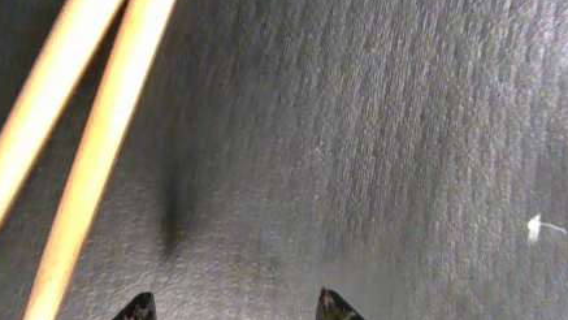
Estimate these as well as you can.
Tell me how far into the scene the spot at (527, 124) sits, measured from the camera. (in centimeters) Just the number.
10.1
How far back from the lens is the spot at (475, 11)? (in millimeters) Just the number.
93
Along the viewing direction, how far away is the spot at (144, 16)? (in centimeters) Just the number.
8.5
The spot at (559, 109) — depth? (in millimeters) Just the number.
101
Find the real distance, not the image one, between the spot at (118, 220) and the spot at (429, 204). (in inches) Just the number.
3.0
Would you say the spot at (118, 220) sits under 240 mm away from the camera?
Yes
